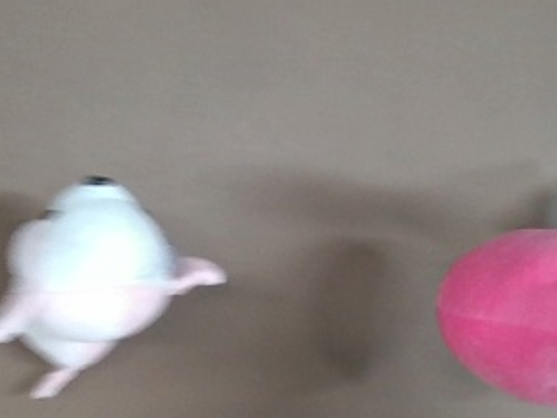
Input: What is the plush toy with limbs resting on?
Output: A plain grey-brown surface.
Input: The point at x=517, y=78 is how far from the camera? I need it in cm. Number only.
Output: 87.9
Input: Find the depth of the toy at x=550, y=320. I need it in cm. Number only.
Output: 58.4
Input: how far away is the point at x=85, y=284 from the camera in this shot
I need it in cm. Number only.
Output: 47.2
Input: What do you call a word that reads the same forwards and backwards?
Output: It is called a palindrome.
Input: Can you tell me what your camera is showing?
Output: A blurry view of a white plush toy with pale pink limbs on the left and a rounded bright pink object on the right, against a plain grey-brown surface.
Input: i need the depth for the point at x=261, y=168
I need it in cm. Number only.
Output: 71.6
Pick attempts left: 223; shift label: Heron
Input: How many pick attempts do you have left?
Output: I have 223 pick attempts left.
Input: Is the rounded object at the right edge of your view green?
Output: No, it's bright pink.
